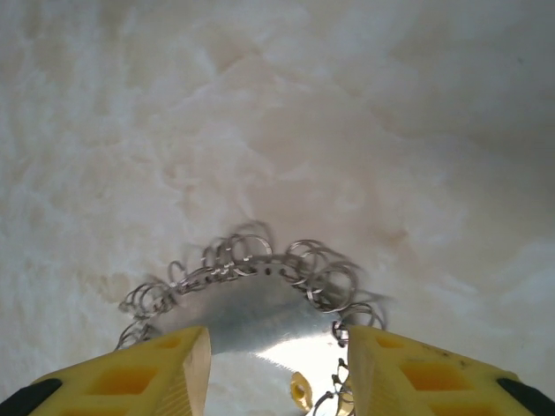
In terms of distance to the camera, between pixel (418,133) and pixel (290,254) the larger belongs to pixel (290,254).
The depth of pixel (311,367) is 0.185 m.
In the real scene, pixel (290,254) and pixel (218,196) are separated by 0.061 m, point to point.
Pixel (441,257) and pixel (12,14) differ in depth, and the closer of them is pixel (441,257).
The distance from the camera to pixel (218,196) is 0.217 m.
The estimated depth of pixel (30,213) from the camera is 0.347 m.
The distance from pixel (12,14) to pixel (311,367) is 0.446 m.
